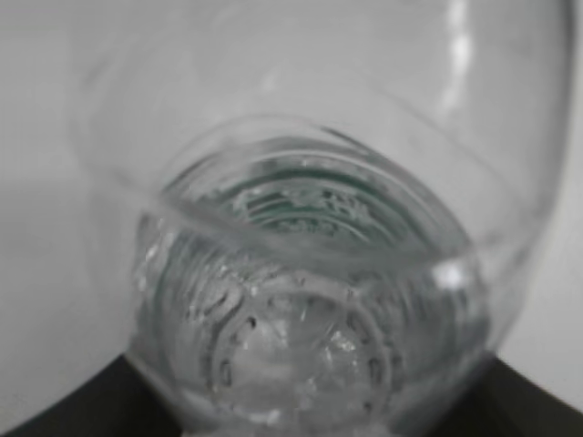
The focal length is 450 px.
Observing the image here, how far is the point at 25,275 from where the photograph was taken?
0.585 feet

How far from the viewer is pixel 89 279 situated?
0.18 meters

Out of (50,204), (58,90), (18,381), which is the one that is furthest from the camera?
(58,90)

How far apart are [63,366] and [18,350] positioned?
0.02 m

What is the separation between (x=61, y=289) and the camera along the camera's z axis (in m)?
0.17

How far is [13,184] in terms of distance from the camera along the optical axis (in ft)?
0.68

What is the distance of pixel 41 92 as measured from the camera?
0.801ft

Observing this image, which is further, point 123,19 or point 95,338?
point 123,19

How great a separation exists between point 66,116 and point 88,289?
10.7 cm

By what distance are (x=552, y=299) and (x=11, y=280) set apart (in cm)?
20.7

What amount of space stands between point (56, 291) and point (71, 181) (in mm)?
57

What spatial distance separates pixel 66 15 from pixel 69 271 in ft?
0.63

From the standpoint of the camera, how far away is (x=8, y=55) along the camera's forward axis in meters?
0.27

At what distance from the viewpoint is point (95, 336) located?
0.535ft

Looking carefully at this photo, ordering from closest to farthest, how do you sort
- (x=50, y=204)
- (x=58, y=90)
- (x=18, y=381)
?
(x=18, y=381)
(x=50, y=204)
(x=58, y=90)

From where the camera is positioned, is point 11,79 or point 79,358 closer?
point 79,358

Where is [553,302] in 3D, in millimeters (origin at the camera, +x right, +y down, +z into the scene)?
(97, 37, 167)

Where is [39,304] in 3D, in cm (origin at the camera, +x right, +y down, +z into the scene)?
(-9.5, 3.8, 17.1)

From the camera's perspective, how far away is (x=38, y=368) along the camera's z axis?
6.16 inches

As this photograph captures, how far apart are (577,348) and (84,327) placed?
0.17 metres

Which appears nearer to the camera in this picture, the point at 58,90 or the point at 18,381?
the point at 18,381

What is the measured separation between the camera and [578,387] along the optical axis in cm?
14.9

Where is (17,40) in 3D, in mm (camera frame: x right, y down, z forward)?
(-166, -99, 273)
